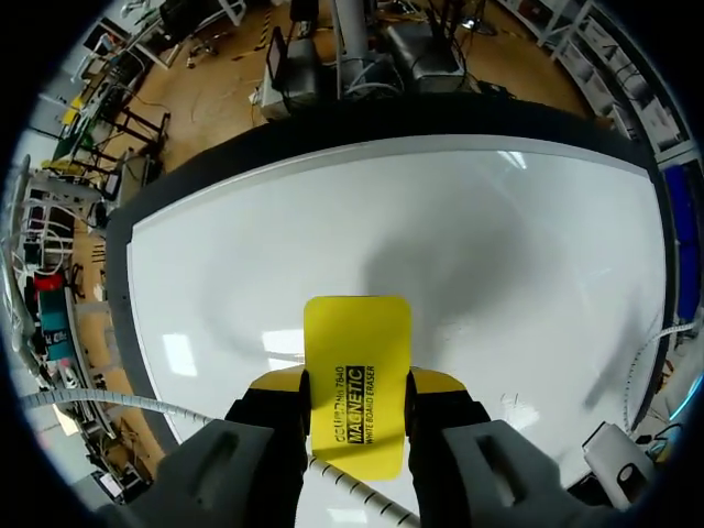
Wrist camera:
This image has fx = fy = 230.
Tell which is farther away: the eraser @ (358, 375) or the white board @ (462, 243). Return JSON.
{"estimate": "white board"}
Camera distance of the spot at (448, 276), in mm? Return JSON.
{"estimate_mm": 164}
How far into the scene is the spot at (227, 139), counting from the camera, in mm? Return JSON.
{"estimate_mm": 1019}
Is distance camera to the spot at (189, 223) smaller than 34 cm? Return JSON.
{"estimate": true}
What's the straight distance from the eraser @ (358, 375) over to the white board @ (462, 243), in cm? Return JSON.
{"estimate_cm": 12.5}
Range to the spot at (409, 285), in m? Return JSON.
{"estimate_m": 0.167}
